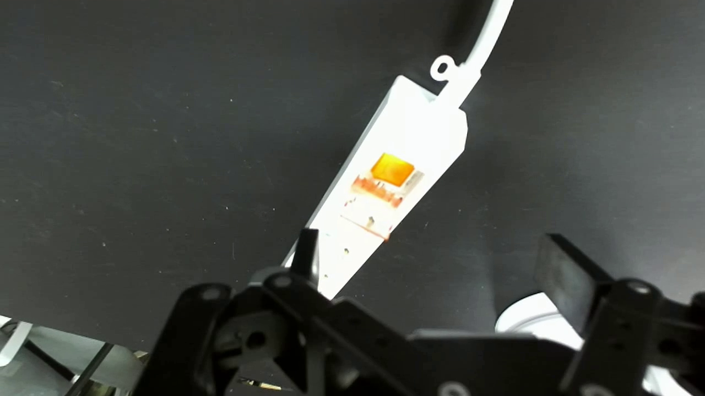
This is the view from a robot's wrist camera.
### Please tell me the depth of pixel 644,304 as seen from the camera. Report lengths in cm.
10.8 cm

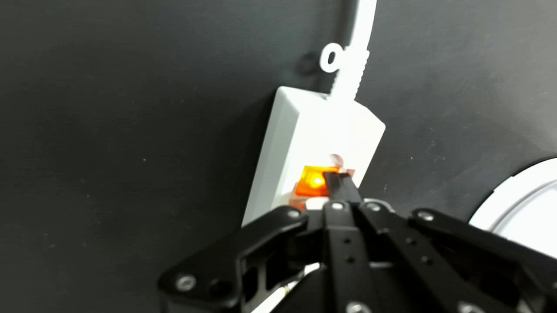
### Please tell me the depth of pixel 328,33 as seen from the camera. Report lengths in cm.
17.1 cm

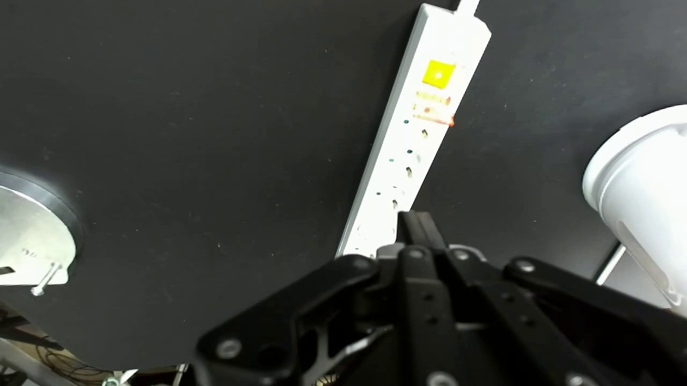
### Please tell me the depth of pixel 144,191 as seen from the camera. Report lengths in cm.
42.9 cm

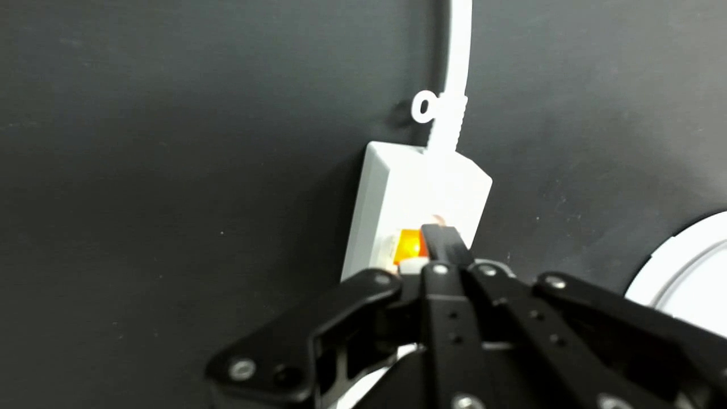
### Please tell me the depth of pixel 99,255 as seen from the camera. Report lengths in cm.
19.6 cm

